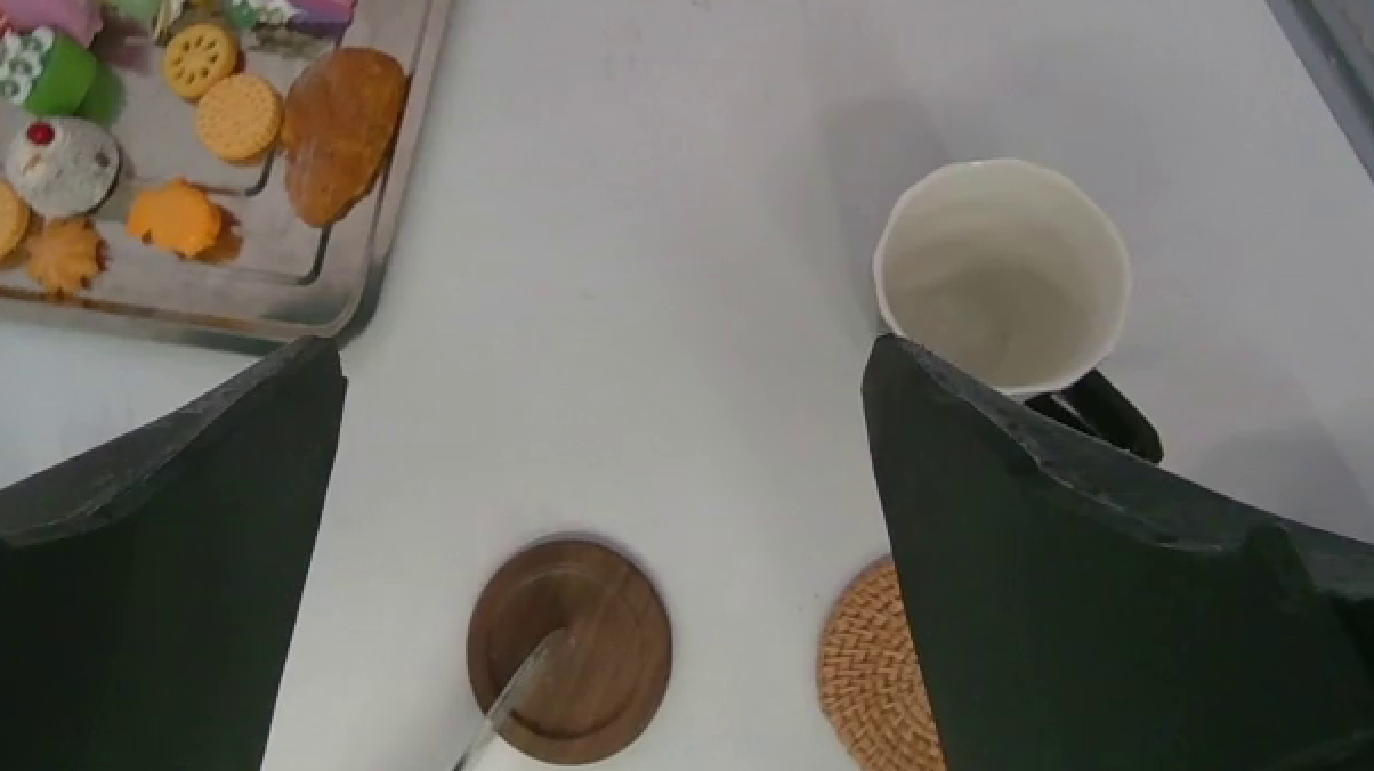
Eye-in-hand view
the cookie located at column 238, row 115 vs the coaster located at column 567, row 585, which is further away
the cookie
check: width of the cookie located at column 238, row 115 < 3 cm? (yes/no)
no
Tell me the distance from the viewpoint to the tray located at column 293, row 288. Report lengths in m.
around 0.499 m
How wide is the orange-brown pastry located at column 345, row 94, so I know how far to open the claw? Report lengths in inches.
around 2.2 in
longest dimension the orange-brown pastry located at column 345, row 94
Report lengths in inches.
around 3.7 in
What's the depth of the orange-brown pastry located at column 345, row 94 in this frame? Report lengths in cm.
around 50.2 cm
